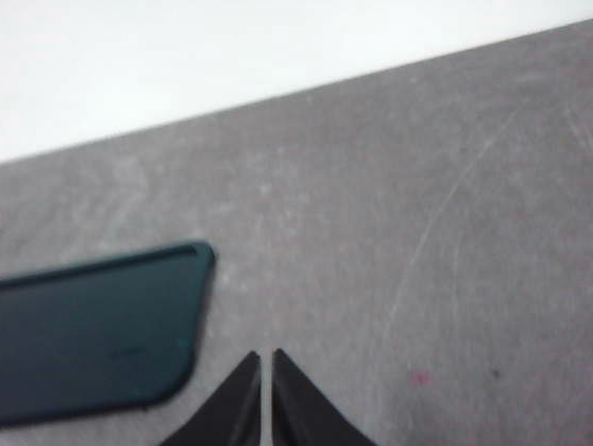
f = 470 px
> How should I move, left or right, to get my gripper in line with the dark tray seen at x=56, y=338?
left
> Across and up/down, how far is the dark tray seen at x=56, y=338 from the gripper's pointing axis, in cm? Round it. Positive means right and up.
-15, -12
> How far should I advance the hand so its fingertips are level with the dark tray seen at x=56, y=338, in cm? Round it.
20
